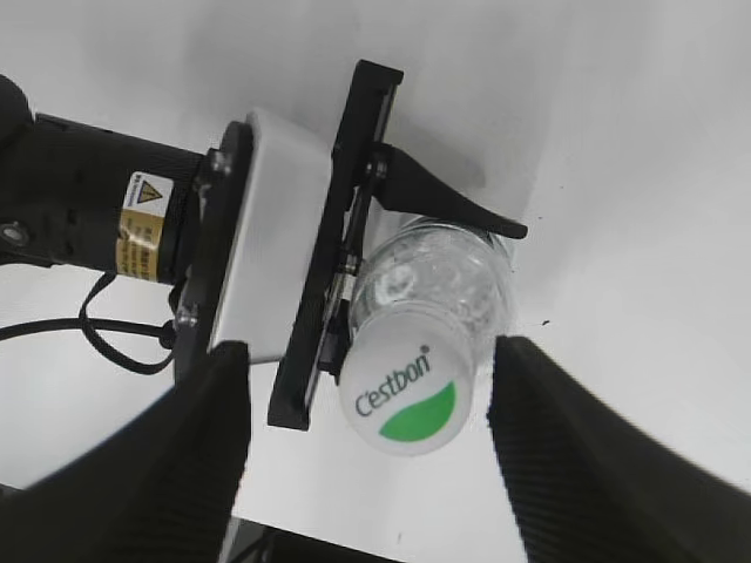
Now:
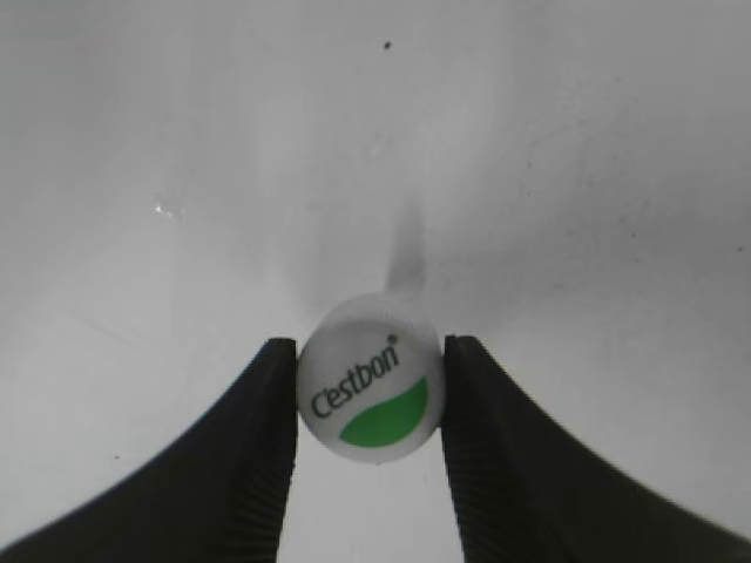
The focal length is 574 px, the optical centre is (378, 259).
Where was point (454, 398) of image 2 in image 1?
on the gripper
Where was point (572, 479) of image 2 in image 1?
on the gripper
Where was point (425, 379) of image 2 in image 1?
moved
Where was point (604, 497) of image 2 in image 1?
on the gripper
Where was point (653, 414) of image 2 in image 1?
out of view
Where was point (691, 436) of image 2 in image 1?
out of view
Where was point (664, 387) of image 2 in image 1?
out of view
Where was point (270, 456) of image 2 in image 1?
on the gripper
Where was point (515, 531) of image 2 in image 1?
on the gripper
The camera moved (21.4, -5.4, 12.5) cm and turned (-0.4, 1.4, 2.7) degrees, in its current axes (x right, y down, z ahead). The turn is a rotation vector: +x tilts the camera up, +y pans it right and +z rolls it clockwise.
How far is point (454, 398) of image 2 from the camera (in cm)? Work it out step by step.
Match in image 1: it moves with the camera, so can't triangulate
Depth by eye ≈ 10.7 cm
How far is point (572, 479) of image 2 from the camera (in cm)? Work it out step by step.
Match in image 1: it moves with the camera, so can't triangulate
Depth by eye ≈ 7.1 cm
